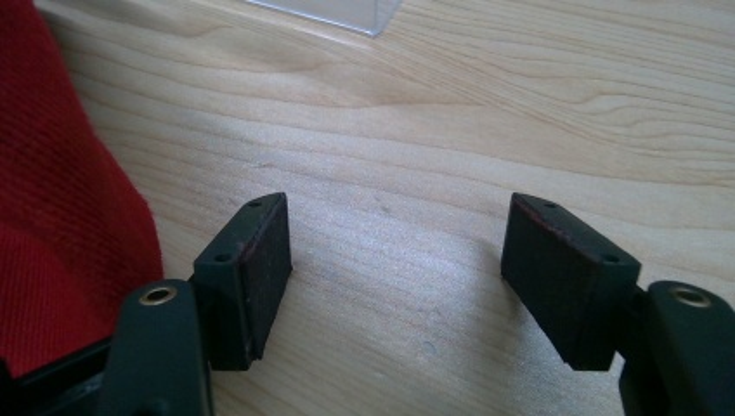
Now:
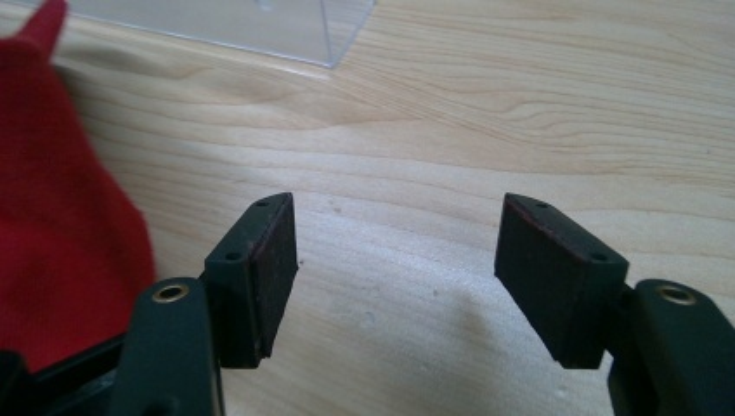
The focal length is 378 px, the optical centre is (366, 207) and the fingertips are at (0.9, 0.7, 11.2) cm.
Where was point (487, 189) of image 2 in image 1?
[565, 195]
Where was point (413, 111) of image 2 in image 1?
[473, 95]
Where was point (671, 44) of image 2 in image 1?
out of view
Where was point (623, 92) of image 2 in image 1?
[718, 89]
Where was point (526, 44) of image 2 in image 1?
[600, 25]
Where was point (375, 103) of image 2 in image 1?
[427, 82]
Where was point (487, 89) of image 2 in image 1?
[559, 74]
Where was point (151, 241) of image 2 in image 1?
[157, 235]
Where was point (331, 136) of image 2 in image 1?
[376, 117]
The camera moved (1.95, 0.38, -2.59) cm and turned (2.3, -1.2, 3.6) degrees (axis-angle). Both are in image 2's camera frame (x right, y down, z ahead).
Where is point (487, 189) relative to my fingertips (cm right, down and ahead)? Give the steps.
Same point in image 1: (565, 195)
Lens distortion: small
Without the rotation = (565, 195) rotated by (-2.3, 1.2, -3.6) degrees = (574, 197)
Parallax in x = 574 - 487 = 87 px
Pixels from centre = 574 - 366 = 208 px
Depth = (focal length * move right - pixels from centre * move ahead) / parallax = (378 * 1.95 - 208 * (-2.59)) / 87 = (737.1 - (-538.72)) / 87 = 1275.82 / 87 = 14.7 cm
Right of the camera = (x - centre x) * depth / focal length = (487 - 366) * 14.7 / 378 = 4.7 cm
Down from the camera = (y - centre y) * depth / focal length = (189 - 207) * 14.7 / 378 = -0.7 cm
Offset = (right, down, depth) - fingertips = (4.7, -0.7, 14.7) - (0.9, 0.7, 11.2) = (3.8, -1.4, 3.5) cm
Is that point where the fingertips would close? no
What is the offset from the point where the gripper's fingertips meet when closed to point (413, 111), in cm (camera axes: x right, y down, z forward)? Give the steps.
Same point in image 1: (473, 95)
Lens distortion: small
Without the rotation = (473, 95) rotated by (-2.3, 1.2, -3.6) degrees = (474, 104)
Parallax in x = 474 - 413 = 61 px
Pixels from centre = 474 - 366 = 108 px
Depth = (focal length * move right - pixels from centre * move ahead) / parallax = (378 * 1.95 - 108 * (-2.59)) / 61 = (737.1 - (-279.72)) / 61 = 1016.82 / 61 = 16.7 cm
Right of the camera = (x - centre x) * depth / focal length = (413 - 366) * 16.7 / 378 = 2.1 cm
Down from the camera = (y - centre y) * depth / focal length = (111 - 207) * 16.7 / 378 = -4.2 cm
Offset = (right, down, depth) - fingertips = (2.1, -4.2, 16.7) - (0.9, 0.7, 11.2) = (1.2, -4.9, 5.5) cm
Is that point where the fingertips would close? no
